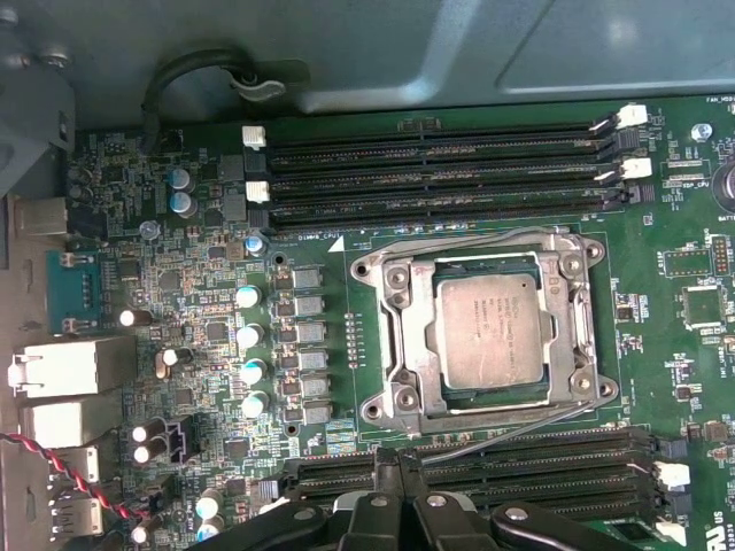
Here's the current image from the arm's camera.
Looking through the camera, the green motherboard at [173, 299] is about 7 inches away.
Straight-line distance, the spot at [711, 219] to the cpu cover at [485, 256]: 4 inches.
From the lens, the cpu cover at [485, 256] is about 7 inches away.
